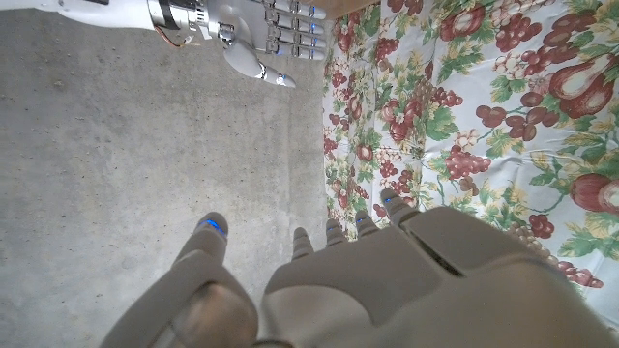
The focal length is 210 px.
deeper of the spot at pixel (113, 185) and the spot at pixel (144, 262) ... spot at pixel (144, 262)
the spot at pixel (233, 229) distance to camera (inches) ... 37.8
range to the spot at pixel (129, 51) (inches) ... 24.1
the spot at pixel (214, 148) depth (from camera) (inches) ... 32.2
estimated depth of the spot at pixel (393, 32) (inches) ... 26.4
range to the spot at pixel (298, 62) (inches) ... 34.9
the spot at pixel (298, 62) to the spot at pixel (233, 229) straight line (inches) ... 28.2
